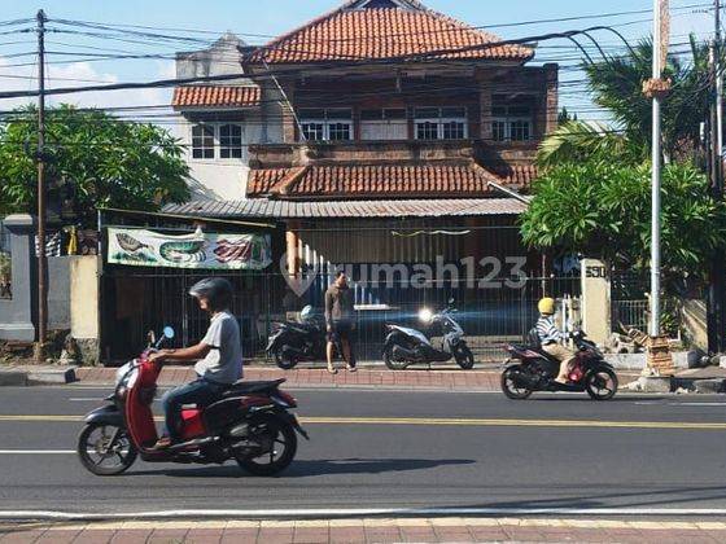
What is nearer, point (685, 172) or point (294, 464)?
point (294, 464)

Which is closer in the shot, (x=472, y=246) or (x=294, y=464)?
(x=294, y=464)

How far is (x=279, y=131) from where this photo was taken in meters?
30.4

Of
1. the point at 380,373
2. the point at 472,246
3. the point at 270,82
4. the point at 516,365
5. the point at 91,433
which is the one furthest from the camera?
the point at 270,82

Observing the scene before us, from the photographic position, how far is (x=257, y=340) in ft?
65.2

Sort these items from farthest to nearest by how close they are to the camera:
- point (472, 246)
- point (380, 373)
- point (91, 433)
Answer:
point (472, 246) > point (380, 373) > point (91, 433)

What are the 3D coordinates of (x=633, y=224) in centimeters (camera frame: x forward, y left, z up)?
(1894, -490, 86)

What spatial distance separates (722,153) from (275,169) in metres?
11.5

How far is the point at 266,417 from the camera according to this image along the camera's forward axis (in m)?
8.77

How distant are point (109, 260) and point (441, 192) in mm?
9311

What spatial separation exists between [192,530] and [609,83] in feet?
60.9

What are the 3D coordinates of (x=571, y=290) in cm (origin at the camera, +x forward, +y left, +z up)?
(2030, -404, -36)

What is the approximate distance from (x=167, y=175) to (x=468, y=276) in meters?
8.63

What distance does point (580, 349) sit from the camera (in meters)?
14.8

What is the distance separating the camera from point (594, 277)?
19381mm

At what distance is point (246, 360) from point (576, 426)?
9079 mm

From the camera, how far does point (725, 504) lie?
7.84 m

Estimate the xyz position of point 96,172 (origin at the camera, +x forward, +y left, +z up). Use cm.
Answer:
(2515, 629, 234)

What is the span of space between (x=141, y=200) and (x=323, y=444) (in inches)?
639

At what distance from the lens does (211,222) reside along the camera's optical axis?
66.3ft

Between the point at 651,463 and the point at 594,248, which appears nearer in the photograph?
the point at 651,463

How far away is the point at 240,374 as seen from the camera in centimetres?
888

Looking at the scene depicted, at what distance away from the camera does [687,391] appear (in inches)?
659
